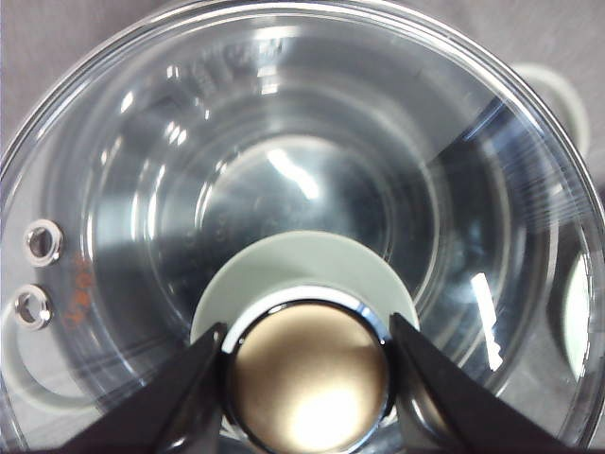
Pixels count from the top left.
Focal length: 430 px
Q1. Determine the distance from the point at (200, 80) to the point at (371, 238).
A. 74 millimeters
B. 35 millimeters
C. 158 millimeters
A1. C

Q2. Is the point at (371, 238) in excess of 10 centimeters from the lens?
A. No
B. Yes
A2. B

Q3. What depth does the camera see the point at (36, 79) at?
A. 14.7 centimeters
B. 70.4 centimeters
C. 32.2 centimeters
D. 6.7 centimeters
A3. C

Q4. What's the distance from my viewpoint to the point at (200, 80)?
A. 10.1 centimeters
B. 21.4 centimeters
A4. B

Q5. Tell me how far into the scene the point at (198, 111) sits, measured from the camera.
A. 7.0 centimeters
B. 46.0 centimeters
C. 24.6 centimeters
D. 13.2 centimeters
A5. C

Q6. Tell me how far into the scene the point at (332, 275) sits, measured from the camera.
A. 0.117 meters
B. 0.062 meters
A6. A

